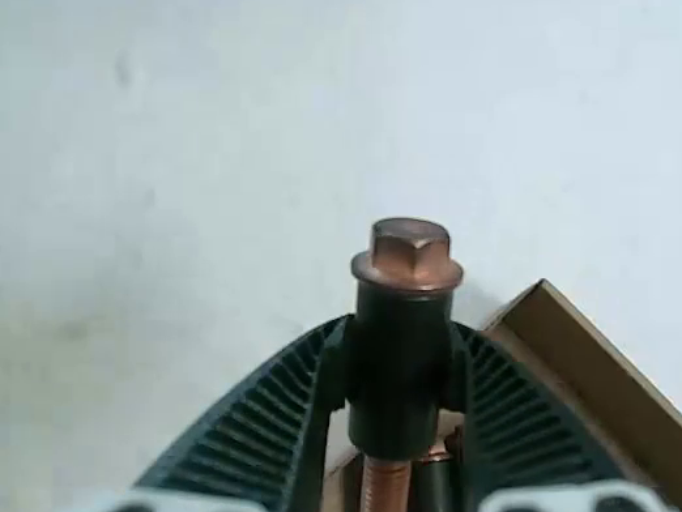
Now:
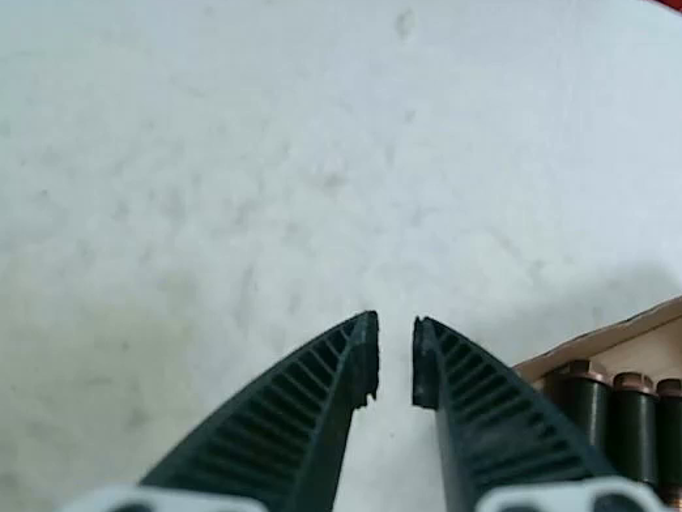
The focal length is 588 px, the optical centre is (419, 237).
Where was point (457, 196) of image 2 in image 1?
[223, 270]
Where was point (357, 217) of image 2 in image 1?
[110, 347]
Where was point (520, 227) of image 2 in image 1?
[302, 279]
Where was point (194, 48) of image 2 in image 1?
out of view
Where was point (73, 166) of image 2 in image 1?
out of view
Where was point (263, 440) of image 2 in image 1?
on the gripper
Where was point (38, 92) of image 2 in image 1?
out of view
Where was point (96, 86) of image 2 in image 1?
out of view
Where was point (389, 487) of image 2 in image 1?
out of view
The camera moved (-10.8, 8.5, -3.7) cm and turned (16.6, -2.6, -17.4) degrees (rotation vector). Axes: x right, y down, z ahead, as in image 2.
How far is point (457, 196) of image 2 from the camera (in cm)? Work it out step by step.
Same point in image 1: (223, 270)
Lens distortion: small
Without the rotation = (223, 270) rotated by (-16.6, 2.6, 17.4) degrees = (217, 384)
Parallax in x = 217 - 457 = -240 px
Pixels from centre = 217 - 419 = -202 px
Depth = (focal length * move right - pixels from centre * move ahead) / parallax = (588 * (-10.8) - (-202) * (-3.7)) / (-240) = (-6350.4 - 747.4) / (-240) = -7097.8 / (-240) = 29.6 cm
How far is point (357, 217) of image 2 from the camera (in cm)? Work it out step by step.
Same point in image 1: (110, 347)
Lens distortion: small
Without the rotation = (110, 347) rotated by (-16.6, 2.6, 17.4) degrees = (75, 427)
Parallax in x = 75 - 357 = -282 px
Pixels from centre = 75 - 419 = -344 px
Depth = (focal length * move right - pixels from centre * move ahead) / parallax = (588 * (-10.8) - (-344) * (-3.7)) / (-282) = (-6350.4 - 1272.8) / (-282) = -7623.2 / (-282) = 27.0 cm
